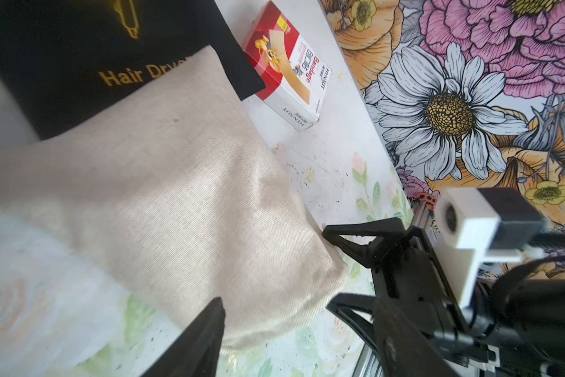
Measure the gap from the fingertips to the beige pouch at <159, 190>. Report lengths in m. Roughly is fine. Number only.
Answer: 0.13
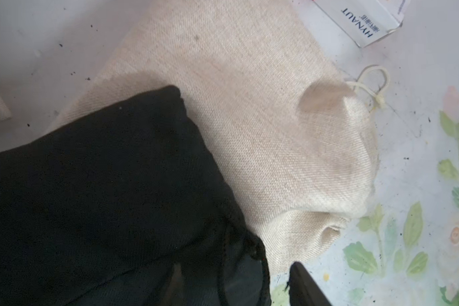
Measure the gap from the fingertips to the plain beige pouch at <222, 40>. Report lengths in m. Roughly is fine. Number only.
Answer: 0.12
